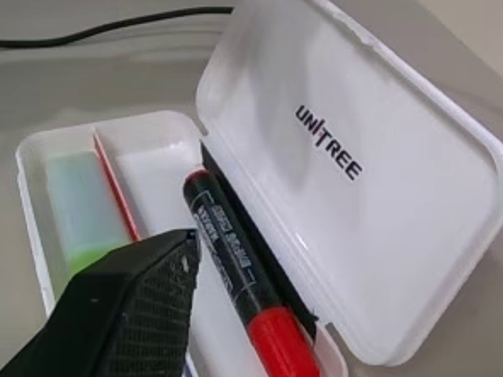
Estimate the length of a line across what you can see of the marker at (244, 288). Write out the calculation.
Actual span ≈ 1.5 cm
Edge pixels: (229, 296), (267, 277)
Apparent span = sqrt((267 - 229)^2 + (296 - 277)^2) = 42 px
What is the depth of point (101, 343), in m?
0.07
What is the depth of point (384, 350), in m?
0.20
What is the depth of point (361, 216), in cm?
21.9
